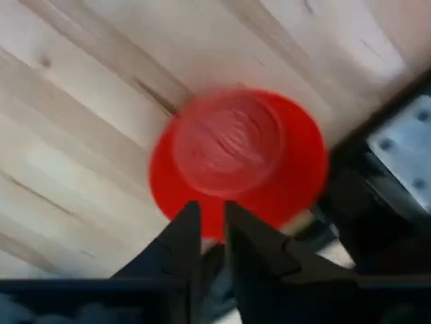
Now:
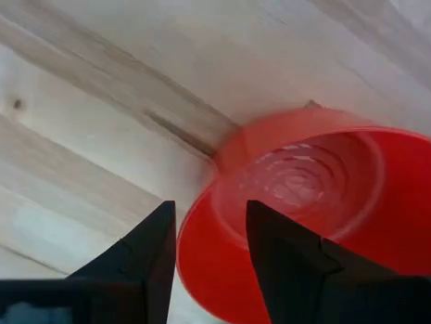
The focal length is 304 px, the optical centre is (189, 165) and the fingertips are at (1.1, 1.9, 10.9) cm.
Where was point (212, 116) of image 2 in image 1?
[178, 86]
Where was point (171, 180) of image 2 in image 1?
[146, 131]
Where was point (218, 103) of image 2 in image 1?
[182, 78]
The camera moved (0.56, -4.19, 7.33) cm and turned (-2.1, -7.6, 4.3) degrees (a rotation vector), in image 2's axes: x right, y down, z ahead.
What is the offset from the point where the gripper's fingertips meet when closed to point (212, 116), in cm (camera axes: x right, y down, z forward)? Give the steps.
Same point in image 1: (178, 86)
Lens distortion: small
Corrected for the turn = (178, 86) rotated by (2.1, 7.6, -4.3) degrees = (212, 73)
Parallax in y = 73 - 116 = -43 px
Pixels from centre = 73 - 165 = -92 px
Depth = (focal length · move down - pixels from centre · move ahead) / parallax = (304 · (-4.19) - (-92) · 7.33) / (-43) = (-1273.76 - (-674.36)) / (-43) = -599.4 / (-43) = 13.9 cm
Right of the camera = (x - centre x) · depth / focal length = (212 - 189) · 13.9 / 304 = 1.1 cm
Down from the camera = (y - centre y) · depth / focal length = (116 - 165) · 13.9 / 304 = -2.2 cm
From the fingertips = (right, down, depth) - fingertips = (1.1, -2.2, 13.9) - (1.1, 1.9, 10.9) = (0.0, -4.1, 3.0) cm
Between the fingers? no
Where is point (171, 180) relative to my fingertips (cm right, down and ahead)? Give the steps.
Same point in image 1: (146, 131)
Lens distortion: small
Corrected for the turn = (146, 131) rotated by (2.1, 7.6, -4.3) degrees = (184, 122)
Parallax in y = 122 - 180 = -58 px
Pixels from centre = 122 - 165 = -43 px
Depth = (focal length · move down - pixels from centre · move ahead) / parallax = (304 · (-4.19) - (-43) · 7.33) / (-58) = (-1273.76 - (-315.19)) / (-58) = -958.57 / (-58) = 16.5 cm
Right of the camera = (x - centre x) · depth / focal length = (171 - 189) · 16.5 / 304 = -1.0 cm
Down from the camera = (y - centre y) · depth / focal length = (180 - 165) · 16.5 / 304 = 0.8 cm
From the fingertips = (right, down, depth) - fingertips = (-1.0, 0.8, 16.5) - (1.1, 1.9, 10.9) = (-2.1, -1.1, 5.6) cm
Between the fingers? no
